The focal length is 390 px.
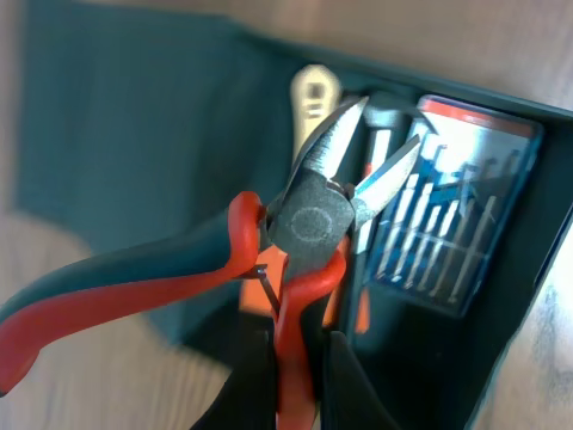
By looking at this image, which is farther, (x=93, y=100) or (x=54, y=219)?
(x=54, y=219)

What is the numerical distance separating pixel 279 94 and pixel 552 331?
0.245 meters

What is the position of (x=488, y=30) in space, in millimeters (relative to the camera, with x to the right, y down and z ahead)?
(122, -111, 226)

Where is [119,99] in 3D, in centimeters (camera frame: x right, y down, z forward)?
(-13.5, -9.3, 31.9)

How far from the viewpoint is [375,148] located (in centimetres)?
25.2

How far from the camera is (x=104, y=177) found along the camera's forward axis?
0.340 metres

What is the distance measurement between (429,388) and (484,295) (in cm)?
8.8

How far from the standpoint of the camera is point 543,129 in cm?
22.0

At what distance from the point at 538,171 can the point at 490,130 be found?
0.037 meters

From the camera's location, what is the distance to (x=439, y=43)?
9.31 inches

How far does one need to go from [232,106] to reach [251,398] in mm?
254

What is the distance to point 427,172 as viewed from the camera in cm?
24.6

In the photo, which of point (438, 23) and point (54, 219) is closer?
point (438, 23)

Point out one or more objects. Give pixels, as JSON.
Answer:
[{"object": "red-and-grey-handled steel side cutters", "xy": [313, 221]}]

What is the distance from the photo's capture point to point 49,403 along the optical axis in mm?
428

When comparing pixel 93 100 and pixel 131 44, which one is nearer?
pixel 131 44

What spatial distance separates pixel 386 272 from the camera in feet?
0.883

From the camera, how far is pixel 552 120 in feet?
0.653
